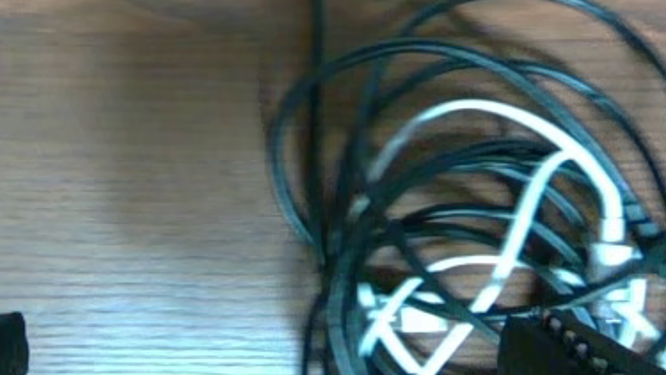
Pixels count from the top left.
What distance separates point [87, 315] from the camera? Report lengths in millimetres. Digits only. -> 194
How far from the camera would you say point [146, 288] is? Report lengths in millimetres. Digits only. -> 198
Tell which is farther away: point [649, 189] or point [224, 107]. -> point [649, 189]
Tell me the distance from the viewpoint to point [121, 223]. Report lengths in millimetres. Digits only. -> 196
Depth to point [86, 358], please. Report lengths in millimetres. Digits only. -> 194
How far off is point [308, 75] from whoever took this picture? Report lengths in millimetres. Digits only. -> 209
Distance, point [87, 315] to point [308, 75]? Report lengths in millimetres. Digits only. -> 114
